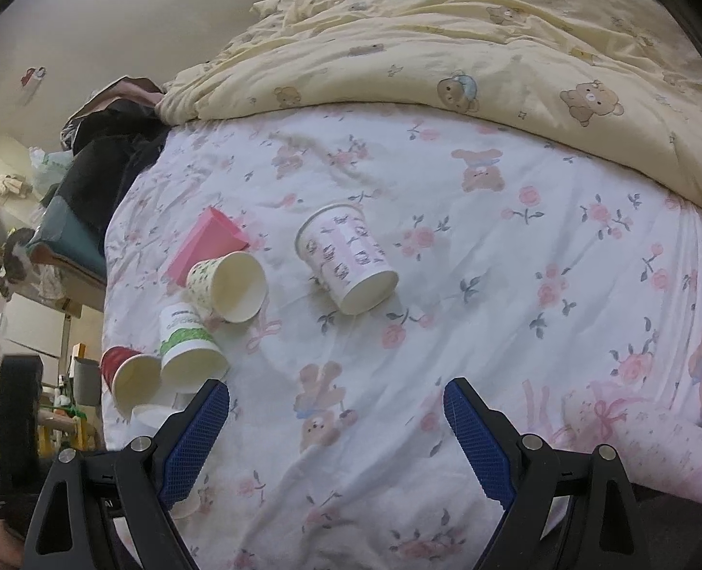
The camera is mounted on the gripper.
Give a pixel on the pink box, and its distance along the optical axis in mm. (206, 244), 310 millimeters
Find a floral sheet and give the pixel. (444, 318)
Tell me the distance from the viewpoint to point (361, 322). In mm, please. No need to be exact. Number only. 253
Guess how far point (165, 118) is from the lens. In mm, please. No need to be exact. Number only. 734
